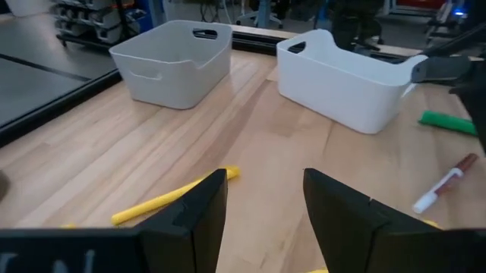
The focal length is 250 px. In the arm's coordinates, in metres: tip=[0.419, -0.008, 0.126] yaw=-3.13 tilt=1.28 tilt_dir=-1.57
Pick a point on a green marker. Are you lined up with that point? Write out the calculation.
Green marker: pixel (434, 118)
Where the gripper would land if lowered straight down: below the picture
Error right in the picture: about 0.271 m
Error up in the picture: about 0.229 m
Picture right, in the arm's axes = (cos(yaw), sin(yaw)) = (cos(-3.13), sin(-3.13)) = (-1.000, -0.012)
Picture up, in the arm's axes = (-sin(yaw), cos(yaw)) = (0.012, -1.000)
Move = error right * picture right + error up * picture up = 0.271 * (-1.000, -0.012) + 0.229 * (0.012, -1.000) = (-0.268, -0.232) m
Goal = tip + move = (0.419, -0.008) + (-0.268, -0.232) = (0.151, -0.240) m
Distance to move = sqrt((-0.268)^2 + (-0.232)^2) = 0.354 m
Lined up (within 0.02 m)? 0.354 >= 0.02, so no
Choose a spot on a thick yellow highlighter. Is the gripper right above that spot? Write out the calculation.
Thick yellow highlighter: pixel (130, 212)
Where the gripper would land if lowered straight down: below the picture
Error right in the picture: about -0.117 m
Error up in the picture: about 0.072 m
Picture right, in the arm's axes = (cos(yaw), sin(yaw)) = (cos(-3.13), sin(-3.13)) = (-1.000, -0.012)
Picture up, in the arm's axes = (-sin(yaw), cos(yaw)) = (0.012, -1.000)
Move = error right * picture right + error up * picture up = -0.117 * (-1.000, -0.012) + 0.072 * (0.012, -1.000) = (0.118, -0.071) m
Goal = tip + move = (0.419, -0.008) + (0.118, -0.071) = (0.537, -0.079) m
Distance to move = sqrt(0.118^2 + (-0.071)^2) = 0.138 m
Lined up (within 0.02 m)? 0.138 >= 0.02, so no
